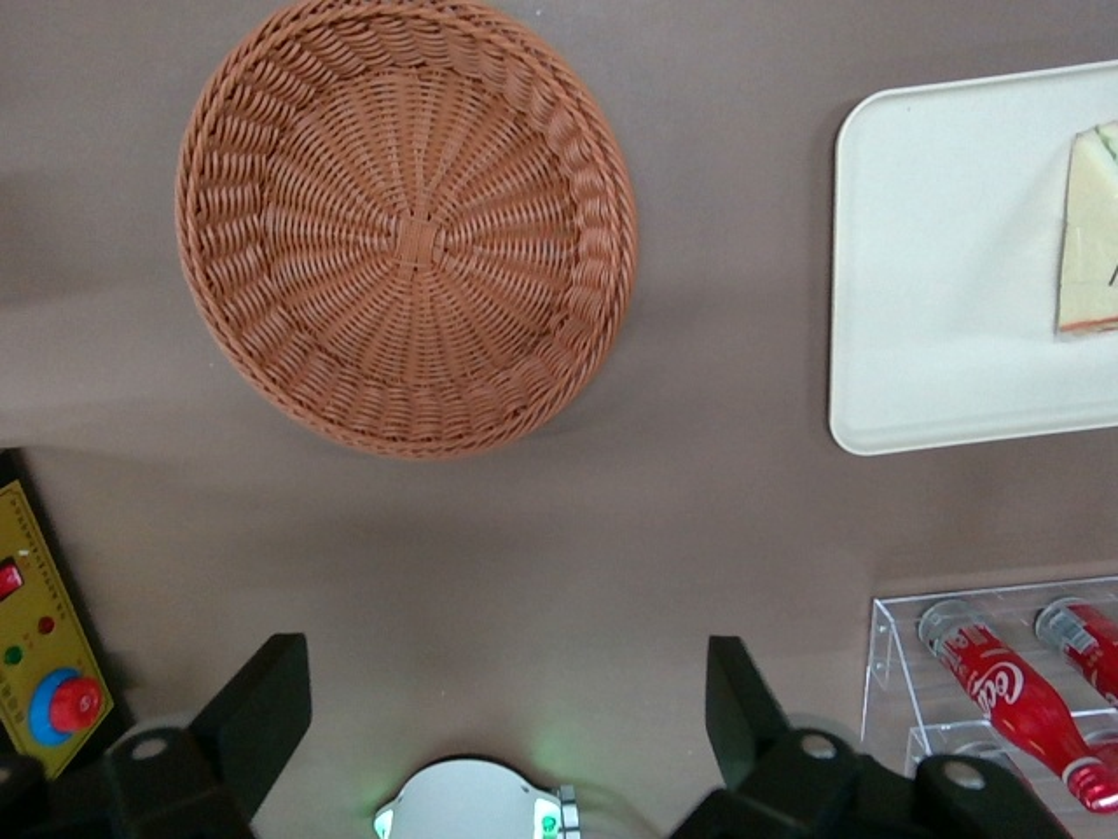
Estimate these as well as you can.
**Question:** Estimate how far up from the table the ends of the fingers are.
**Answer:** Around 367 mm.

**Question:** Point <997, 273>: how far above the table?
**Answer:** Around 0 mm.

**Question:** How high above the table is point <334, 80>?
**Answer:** Around 17 mm.

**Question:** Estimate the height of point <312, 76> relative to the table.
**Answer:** Around 26 mm.

